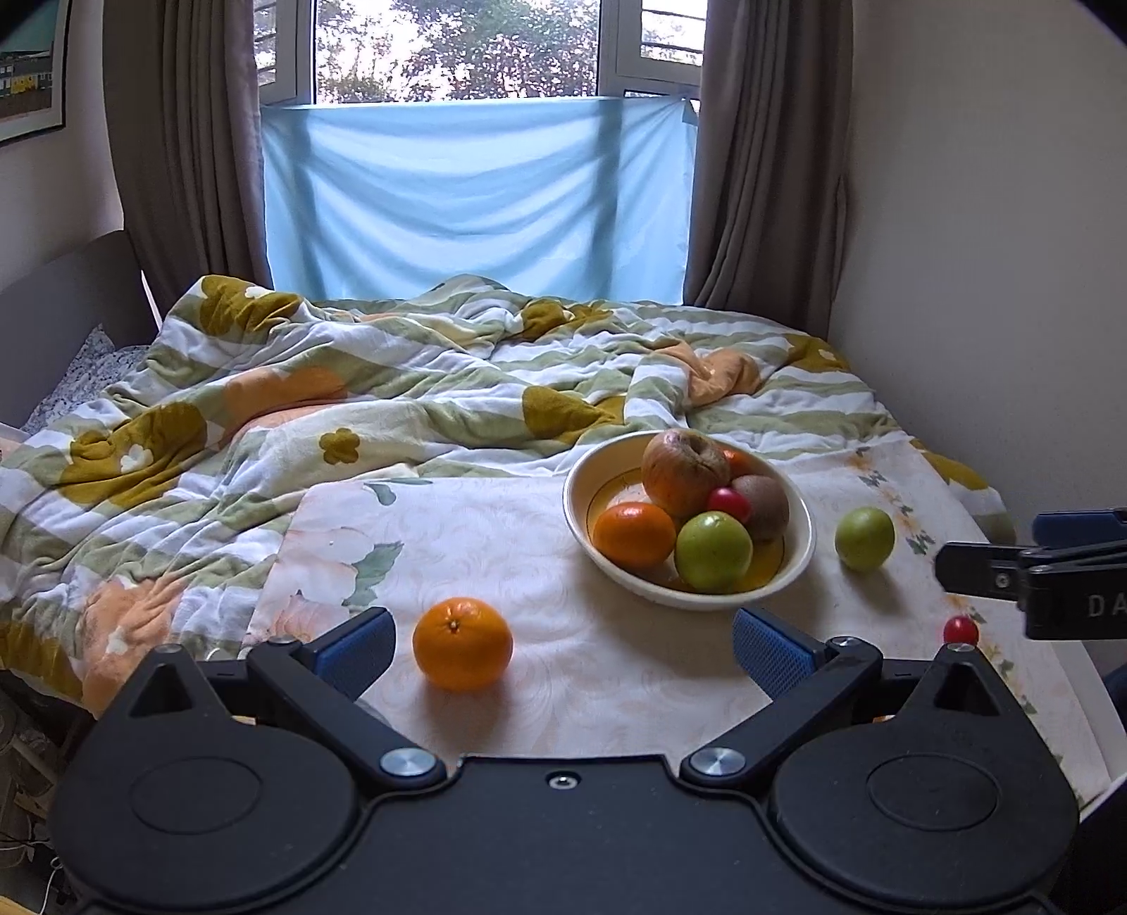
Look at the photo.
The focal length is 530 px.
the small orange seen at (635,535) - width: 5.7 centimeters
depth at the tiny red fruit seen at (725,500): 35.8 centimeters
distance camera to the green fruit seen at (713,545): 32.6 centimeters
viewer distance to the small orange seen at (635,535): 33.4 centimeters
